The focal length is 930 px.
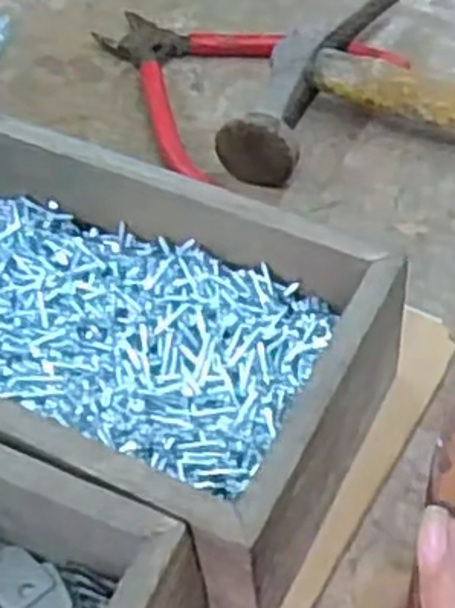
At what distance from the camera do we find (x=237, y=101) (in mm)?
431

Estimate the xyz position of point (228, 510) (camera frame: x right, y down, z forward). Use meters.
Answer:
(0.000, 0.049, 0.225)

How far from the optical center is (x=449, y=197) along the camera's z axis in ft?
1.263

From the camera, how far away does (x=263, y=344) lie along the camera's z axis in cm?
28.6

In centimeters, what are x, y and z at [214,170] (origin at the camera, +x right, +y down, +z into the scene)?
(-0.5, -5.8, 40.3)

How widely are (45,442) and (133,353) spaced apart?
6.2cm

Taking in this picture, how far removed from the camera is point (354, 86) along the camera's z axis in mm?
398

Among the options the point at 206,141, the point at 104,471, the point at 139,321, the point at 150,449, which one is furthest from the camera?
the point at 206,141

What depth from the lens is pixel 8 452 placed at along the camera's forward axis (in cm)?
24.1

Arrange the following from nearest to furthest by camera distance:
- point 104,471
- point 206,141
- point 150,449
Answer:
1. point 104,471
2. point 150,449
3. point 206,141

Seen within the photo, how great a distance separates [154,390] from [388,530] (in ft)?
0.286

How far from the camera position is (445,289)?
1.167 ft

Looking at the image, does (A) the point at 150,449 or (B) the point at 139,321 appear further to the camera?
(B) the point at 139,321

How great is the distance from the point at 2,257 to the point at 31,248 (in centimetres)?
1.2

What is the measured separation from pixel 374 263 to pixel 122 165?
0.291 feet

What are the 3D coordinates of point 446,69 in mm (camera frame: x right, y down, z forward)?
(104, -111, 432)

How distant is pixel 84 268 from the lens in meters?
0.317

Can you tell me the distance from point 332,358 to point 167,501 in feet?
0.190

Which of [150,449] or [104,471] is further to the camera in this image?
[150,449]

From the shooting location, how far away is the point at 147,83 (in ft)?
1.404

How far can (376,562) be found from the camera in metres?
0.294

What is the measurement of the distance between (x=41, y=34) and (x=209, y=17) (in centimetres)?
8.5
